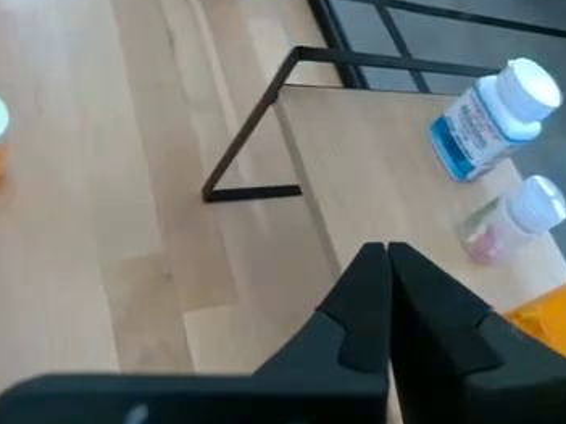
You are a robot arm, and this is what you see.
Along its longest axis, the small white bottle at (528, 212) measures 0.068 meters.
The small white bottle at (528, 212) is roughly 0.032 meters across.
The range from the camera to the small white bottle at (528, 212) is 0.305 meters.
